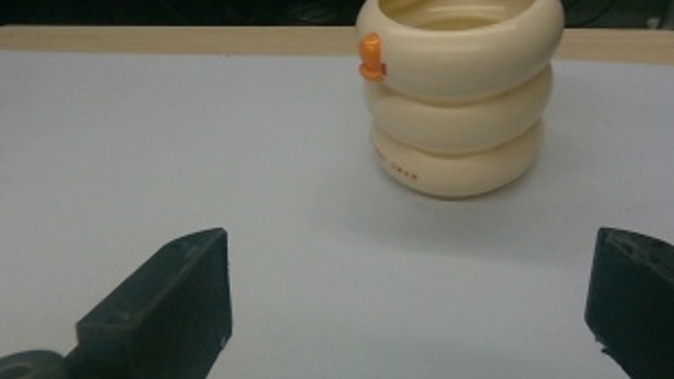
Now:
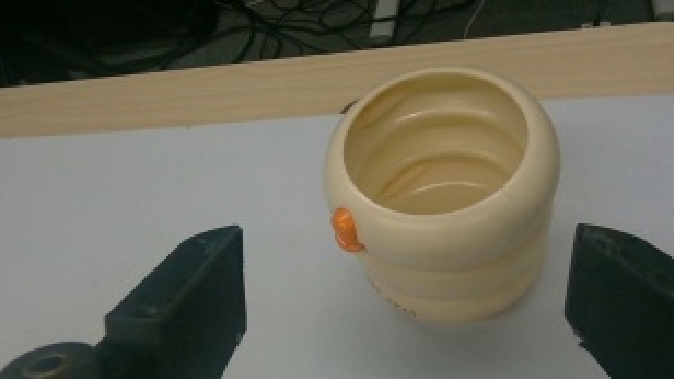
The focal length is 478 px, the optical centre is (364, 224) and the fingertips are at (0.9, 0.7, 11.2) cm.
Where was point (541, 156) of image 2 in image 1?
[550, 8]
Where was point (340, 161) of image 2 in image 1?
[374, 4]
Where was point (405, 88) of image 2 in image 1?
out of view
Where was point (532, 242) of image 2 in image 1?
[533, 89]
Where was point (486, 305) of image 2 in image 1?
[486, 172]
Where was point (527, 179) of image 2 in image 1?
[533, 17]
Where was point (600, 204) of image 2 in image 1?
[594, 131]
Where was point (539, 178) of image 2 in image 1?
[543, 20]
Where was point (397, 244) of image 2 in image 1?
[414, 57]
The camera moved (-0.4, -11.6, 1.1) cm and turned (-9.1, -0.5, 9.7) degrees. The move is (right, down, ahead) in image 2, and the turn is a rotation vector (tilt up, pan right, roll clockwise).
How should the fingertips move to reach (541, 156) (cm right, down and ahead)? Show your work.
Match in image 1: (550, 8)
Lens distortion: small
With the camera's turn undone = (550, 8) rotated by (9.1, 0.5, -9.7) degrees = (523, -125)
Parallax in y = -125 - 156 = -281 px
Pixels from centre = -125 - 224 = -349 px
Depth = (focal length * move down - pixels from centre * move ahead) / parallax = (478 * (-11.6) - (-349) * 1.1) / (-281) = (-5544.8 - (-383.9)) / (-281) = -5160.9 / (-281) = 18.4 cm
Right of the camera = (x - centre x) * depth / focal length = (541 - 364) * 18.4 / 478 = 6.8 cm
Down from the camera = (y - centre y) * depth / focal length = (156 - 224) * 18.4 / 478 = -2.6 cm
Offset = (right, down, depth) - fingertips = (6.8, -2.6, 18.4) - (0.9, 0.7, 11.2) = (5.9, -3.3, 7.2) cm
Between the fingers? no
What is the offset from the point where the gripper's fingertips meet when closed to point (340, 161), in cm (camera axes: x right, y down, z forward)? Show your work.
Match in image 1: (374, 4)
Lens distortion: small
With the camera's turn undone = (374, 4) rotated by (9.1, 0.5, -9.7) degrees = (332, -94)
Parallax in y = -94 - 161 = -255 px
Pixels from centre = -94 - 224 = -318 px
Depth = (focal length * move down - pixels from centre * move ahead) / parallax = (478 * (-11.6) - (-318) * 1.1) / (-255) = (-5544.8 - (-349.8)) / (-255) = -5195 / (-255) = 20.4 cm
Right of the camera = (x - centre x) * depth / focal length = (340 - 364) * 20.4 / 478 = -1.0 cm
Down from the camera = (y - centre y) * depth / focal length = (161 - 224) * 20.4 / 478 = -2.7 cm
Offset = (right, down, depth) - fingertips = (-1.0, -2.7, 20.4) - (0.9, 0.7, 11.2) = (-1.9, -3.4, 9.2) cm
Between the fingers? no
